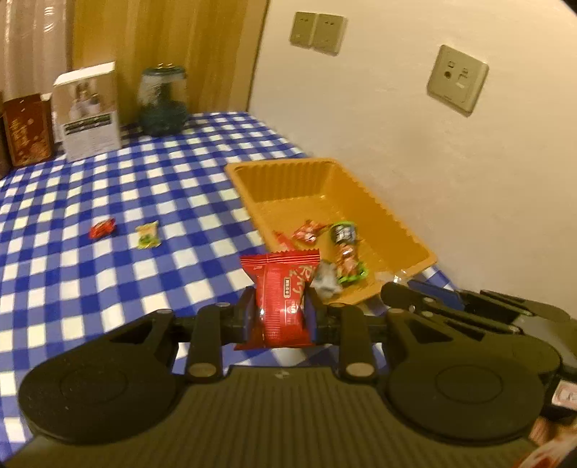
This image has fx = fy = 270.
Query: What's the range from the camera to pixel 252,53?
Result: About 66.3 cm.
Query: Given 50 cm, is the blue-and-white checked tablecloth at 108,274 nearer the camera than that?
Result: Yes.
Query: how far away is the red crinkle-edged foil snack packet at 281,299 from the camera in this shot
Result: About 14.0 cm.
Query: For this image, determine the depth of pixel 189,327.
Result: About 9.2 cm.
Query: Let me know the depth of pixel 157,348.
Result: About 6.7 cm.
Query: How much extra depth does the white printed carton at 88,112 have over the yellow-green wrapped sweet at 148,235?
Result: About 7.1 cm.
